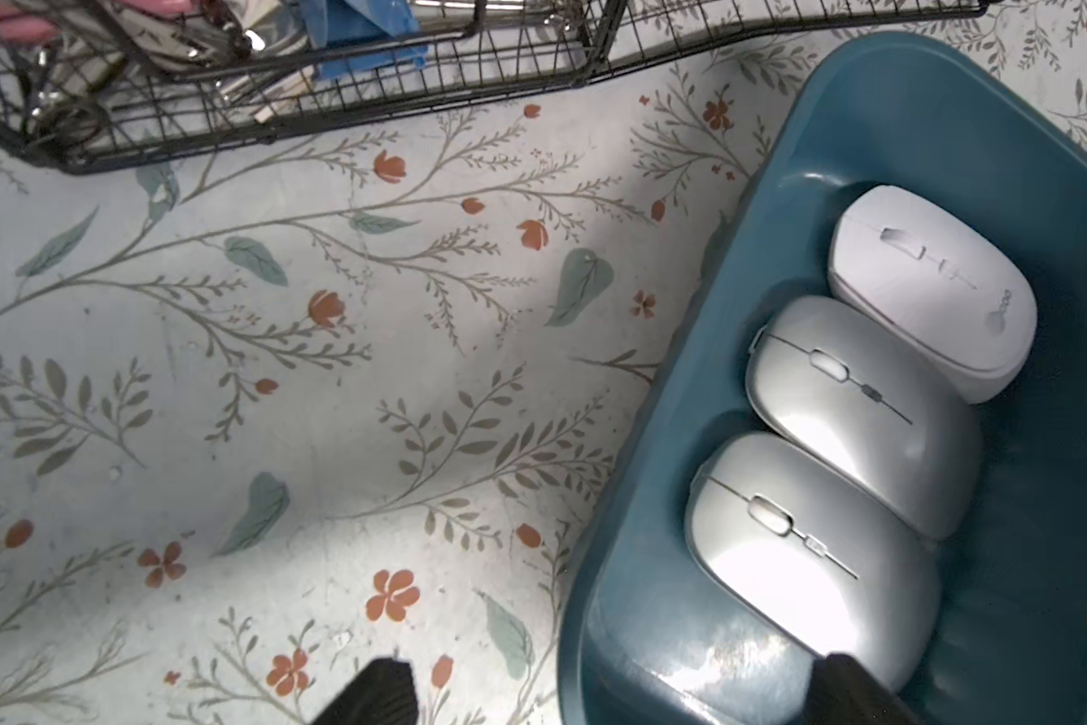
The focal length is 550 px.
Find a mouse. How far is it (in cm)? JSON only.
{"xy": [792, 538], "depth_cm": 19.3}
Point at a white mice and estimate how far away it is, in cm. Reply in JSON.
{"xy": [916, 269], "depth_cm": 21.6}
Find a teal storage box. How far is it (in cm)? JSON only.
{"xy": [683, 680], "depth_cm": 20.1}
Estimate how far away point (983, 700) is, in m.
0.18
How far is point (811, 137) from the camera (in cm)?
22.3
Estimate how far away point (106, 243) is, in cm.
17.5
